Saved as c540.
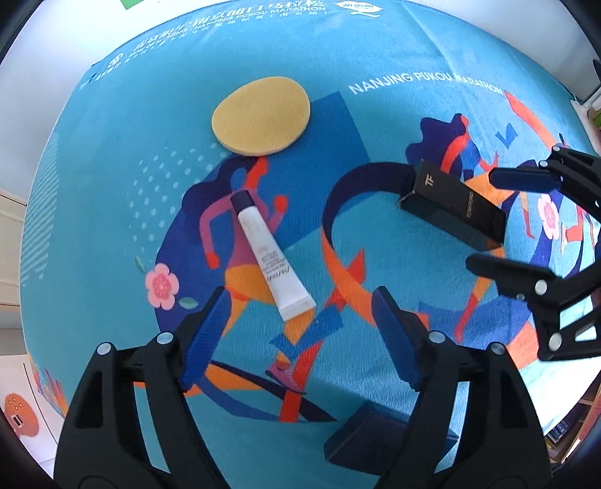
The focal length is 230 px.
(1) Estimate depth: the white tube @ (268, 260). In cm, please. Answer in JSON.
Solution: {"result_cm": 13.1}
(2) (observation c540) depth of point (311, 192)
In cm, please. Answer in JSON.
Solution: {"result_cm": 14.5}
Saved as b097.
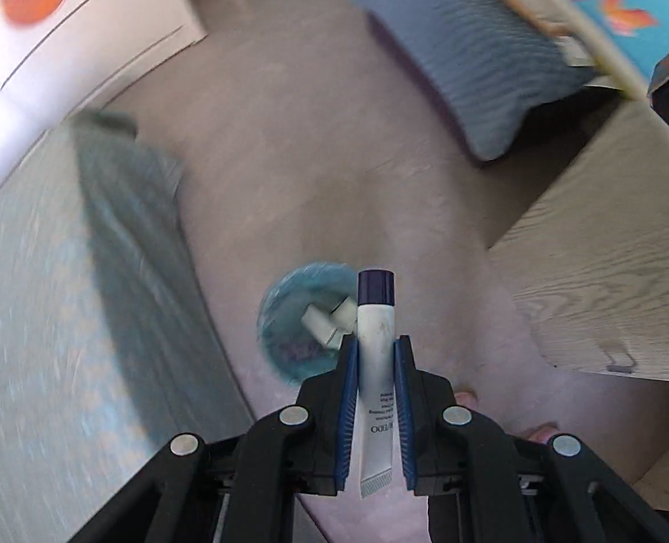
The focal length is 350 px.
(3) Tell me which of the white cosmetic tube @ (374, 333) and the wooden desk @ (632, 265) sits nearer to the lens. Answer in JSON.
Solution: {"result": "white cosmetic tube"}
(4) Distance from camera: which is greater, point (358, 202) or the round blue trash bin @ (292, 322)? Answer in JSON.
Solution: {"result": "point (358, 202)"}
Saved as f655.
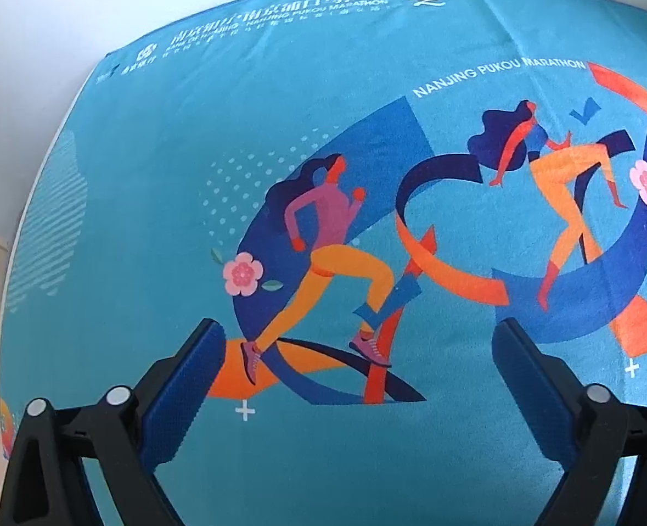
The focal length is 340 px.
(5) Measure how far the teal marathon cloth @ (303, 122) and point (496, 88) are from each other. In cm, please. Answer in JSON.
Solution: {"result_cm": 18.0}
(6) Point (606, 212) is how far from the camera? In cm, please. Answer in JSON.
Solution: {"result_cm": 19.2}
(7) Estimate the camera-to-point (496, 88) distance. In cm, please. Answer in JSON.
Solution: {"result_cm": 24.9}
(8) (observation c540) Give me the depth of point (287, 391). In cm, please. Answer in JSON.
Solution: {"result_cm": 12.1}
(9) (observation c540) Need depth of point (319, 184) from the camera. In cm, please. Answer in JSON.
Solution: {"result_cm": 14.6}
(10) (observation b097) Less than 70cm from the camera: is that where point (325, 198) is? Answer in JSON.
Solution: {"result": false}
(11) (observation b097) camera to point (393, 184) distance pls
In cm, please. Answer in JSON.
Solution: {"result_cm": 93.5}
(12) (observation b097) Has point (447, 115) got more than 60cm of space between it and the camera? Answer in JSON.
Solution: {"result": true}
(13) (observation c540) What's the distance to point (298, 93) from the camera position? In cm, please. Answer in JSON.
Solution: {"result_cm": 14.8}
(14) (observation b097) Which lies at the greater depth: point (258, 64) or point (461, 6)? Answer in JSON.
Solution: {"result": "point (258, 64)"}
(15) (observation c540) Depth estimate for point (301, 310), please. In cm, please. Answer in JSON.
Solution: {"result_cm": 12.9}
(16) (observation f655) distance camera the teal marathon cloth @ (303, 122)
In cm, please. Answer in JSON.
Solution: {"result_cm": 27.5}
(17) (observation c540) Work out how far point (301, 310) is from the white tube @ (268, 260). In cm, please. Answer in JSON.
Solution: {"result_cm": 3.5}
